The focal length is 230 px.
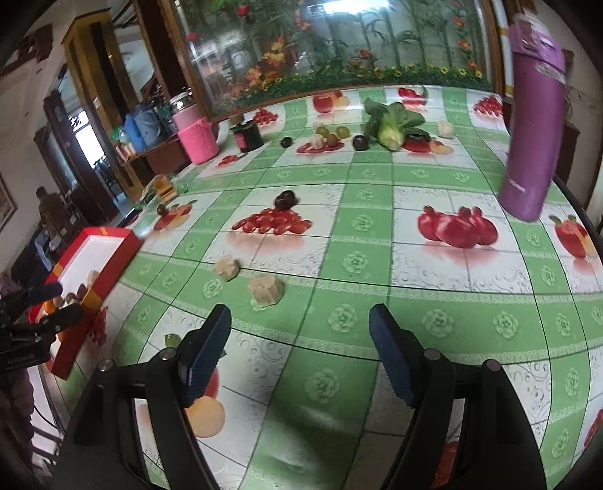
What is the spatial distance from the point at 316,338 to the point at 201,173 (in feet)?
1.437

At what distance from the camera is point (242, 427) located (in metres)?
0.111

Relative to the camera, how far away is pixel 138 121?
115.9 cm

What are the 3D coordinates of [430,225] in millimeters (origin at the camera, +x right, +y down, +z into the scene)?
(125, -22, 195)

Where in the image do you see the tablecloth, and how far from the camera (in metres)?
[415, 302], 0.149 metres

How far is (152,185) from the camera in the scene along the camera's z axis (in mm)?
398

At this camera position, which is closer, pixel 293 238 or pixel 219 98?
pixel 293 238

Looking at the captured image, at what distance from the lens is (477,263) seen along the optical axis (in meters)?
0.152

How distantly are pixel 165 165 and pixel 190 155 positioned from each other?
124.1 cm

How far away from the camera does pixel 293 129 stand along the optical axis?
500 millimetres

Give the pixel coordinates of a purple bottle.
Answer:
(533, 124)

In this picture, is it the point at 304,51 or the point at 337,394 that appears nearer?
the point at 337,394

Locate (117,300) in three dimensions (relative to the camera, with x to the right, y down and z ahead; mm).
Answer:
(-237, 68, 229)

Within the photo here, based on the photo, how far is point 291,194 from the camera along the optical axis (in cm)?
25.4

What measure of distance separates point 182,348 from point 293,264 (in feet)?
0.447

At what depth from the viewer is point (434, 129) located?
35.8cm

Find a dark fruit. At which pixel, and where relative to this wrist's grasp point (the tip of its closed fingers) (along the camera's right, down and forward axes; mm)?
(285,200), offset (-16, -90, 123)

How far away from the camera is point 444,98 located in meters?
0.350

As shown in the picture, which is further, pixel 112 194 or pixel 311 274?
pixel 112 194

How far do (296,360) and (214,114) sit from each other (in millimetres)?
1595
